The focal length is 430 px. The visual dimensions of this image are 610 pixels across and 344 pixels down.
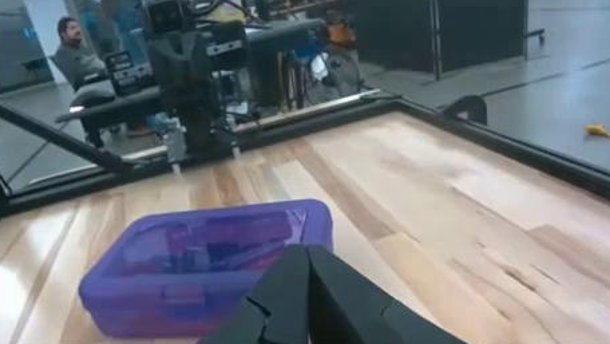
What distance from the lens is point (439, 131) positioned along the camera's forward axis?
0.692 m

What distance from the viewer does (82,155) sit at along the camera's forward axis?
27.60 inches

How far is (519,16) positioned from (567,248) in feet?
13.956

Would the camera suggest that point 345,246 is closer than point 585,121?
Yes

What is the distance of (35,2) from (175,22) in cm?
403.8

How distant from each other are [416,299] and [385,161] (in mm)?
290

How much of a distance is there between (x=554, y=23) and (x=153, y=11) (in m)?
5.226

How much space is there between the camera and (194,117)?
0.726 metres

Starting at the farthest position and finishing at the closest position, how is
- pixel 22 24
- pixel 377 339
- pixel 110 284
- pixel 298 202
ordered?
1. pixel 22 24
2. pixel 298 202
3. pixel 110 284
4. pixel 377 339

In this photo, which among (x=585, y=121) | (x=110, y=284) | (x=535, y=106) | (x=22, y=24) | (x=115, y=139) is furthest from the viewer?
(x=22, y=24)

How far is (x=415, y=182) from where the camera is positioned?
0.547 m

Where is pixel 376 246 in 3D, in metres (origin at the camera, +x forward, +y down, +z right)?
(0.433, 0.074, 0.069)

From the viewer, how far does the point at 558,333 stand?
12.02 inches

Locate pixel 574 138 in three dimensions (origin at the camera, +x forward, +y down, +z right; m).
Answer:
(2.683, -0.191, 1.558)

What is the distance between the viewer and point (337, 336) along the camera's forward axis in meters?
0.075

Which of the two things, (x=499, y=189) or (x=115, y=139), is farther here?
(x=115, y=139)

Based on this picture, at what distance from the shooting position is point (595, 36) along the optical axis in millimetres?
4176

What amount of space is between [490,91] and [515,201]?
332.9 cm

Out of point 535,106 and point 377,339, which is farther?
point 535,106

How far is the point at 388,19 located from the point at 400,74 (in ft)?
1.757

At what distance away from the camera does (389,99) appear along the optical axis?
842 millimetres

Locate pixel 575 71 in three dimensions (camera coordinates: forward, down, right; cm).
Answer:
(377.3, -81.3, 219.1)

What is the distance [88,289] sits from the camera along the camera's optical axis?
0.337 meters
